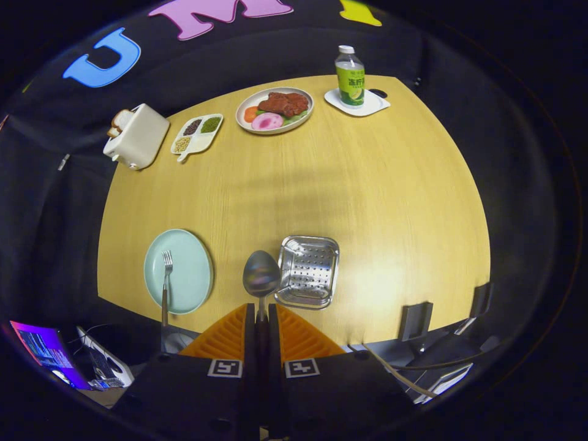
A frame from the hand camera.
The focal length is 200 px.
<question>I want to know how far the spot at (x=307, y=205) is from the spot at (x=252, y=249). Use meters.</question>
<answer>Approx. 0.142m</answer>
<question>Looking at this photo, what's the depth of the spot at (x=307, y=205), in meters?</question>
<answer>Approx. 0.377m</answer>
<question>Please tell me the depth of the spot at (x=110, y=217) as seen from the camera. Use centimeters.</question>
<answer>Approx. 50.9cm</answer>
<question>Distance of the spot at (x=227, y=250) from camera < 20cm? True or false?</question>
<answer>False</answer>
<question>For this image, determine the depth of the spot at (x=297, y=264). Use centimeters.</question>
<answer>Approx. 32.9cm</answer>
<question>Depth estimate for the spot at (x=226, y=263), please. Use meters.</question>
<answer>Approx. 0.372m</answer>
